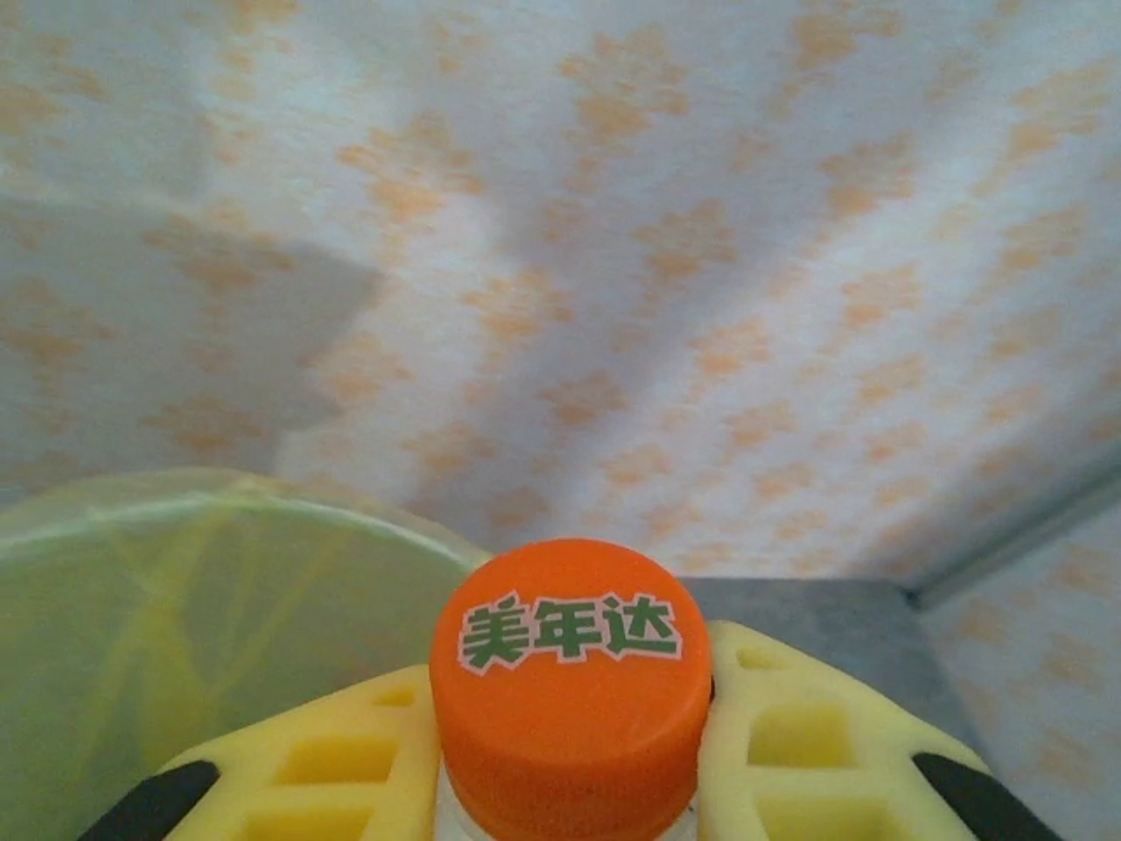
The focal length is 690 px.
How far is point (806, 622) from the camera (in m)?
0.70
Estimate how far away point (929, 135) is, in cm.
32.9
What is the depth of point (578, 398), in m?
0.43
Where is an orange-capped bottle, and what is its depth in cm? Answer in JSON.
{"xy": [570, 664], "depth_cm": 6.6}
